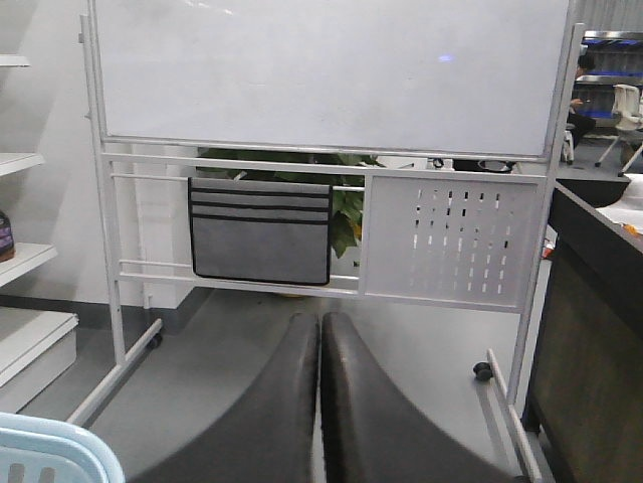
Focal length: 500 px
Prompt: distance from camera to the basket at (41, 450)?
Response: approximately 10.9 in

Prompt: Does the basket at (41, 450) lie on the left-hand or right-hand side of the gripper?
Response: left

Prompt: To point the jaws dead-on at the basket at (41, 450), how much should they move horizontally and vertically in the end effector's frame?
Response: left by 5.9 in, down by 5.6 in

